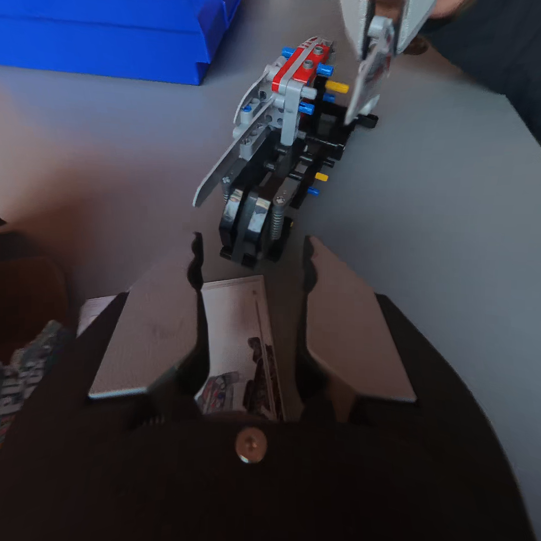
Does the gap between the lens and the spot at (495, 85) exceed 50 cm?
no
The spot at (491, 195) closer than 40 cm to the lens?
yes
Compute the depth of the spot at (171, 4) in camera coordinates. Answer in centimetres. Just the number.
19.7
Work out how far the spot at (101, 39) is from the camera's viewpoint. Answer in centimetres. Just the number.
23.1
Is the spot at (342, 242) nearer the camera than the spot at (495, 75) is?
yes
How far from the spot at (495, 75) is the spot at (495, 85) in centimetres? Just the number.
1.5
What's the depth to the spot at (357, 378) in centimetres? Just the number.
6.8
